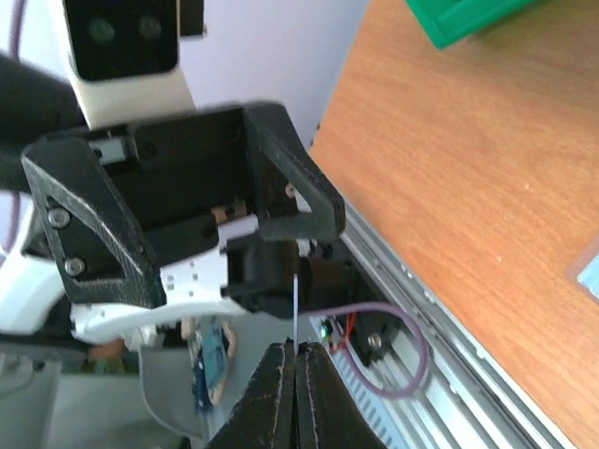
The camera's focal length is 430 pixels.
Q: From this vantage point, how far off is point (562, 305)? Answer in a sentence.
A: Point (562, 305) is at a depth of 0.294 m.
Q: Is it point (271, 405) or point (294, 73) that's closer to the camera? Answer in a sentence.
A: Checking point (271, 405) against point (294, 73), the one with less depth is point (271, 405).
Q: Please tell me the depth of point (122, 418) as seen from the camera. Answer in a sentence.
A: Point (122, 418) has a depth from the camera of 2.979 m.
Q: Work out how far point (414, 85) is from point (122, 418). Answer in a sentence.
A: The Euclidean distance from point (414, 85) to point (122, 418) measures 3.240 m.
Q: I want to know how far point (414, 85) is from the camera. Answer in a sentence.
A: Point (414, 85) sits 0.468 m from the camera.
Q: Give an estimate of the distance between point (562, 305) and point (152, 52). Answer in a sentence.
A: The real-world distance between point (562, 305) and point (152, 52) is approximately 0.299 m.
